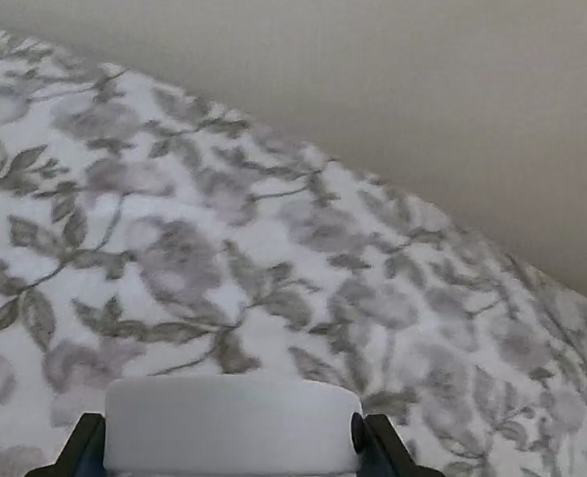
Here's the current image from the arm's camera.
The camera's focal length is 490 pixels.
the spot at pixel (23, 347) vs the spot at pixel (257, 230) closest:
The spot at pixel (23, 347).
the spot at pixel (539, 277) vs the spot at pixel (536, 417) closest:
The spot at pixel (536, 417).
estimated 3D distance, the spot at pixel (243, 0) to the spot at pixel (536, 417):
46 cm.
